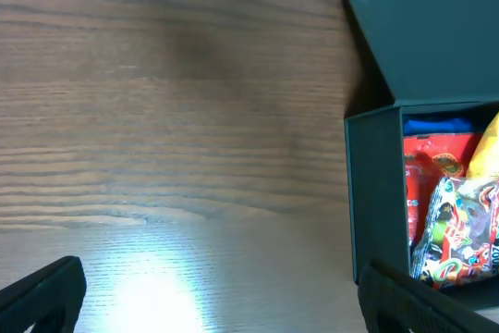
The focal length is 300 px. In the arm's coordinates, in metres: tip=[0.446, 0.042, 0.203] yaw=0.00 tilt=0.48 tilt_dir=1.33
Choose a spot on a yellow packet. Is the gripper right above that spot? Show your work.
Yellow packet: pixel (491, 165)
Where the gripper would land: (192, 201)
Gap right in the picture: about 0.268 m
Gap up in the picture: about 0.041 m
Picture right, in the arm's axes = (cos(yaw), sin(yaw)) = (cos(0.00), sin(0.00)) = (1.000, 0.000)
Picture up, in the arm's axes = (-sin(yaw), cos(yaw)) = (0.000, 1.000)
Move = gap right * picture right + gap up * picture up = 0.268 * (1.000, 0.000) + 0.041 * (0.000, 1.000) = (0.268, 0.041) m
New position = tip + move = (0.446, 0.042) + (0.268, 0.041) = (0.714, 0.083) m
Distance to move = sqrt(0.268^2 + 0.041^2) = 0.271 m
Lined up (within 0.02 m)? 0.271 >= 0.02, so no
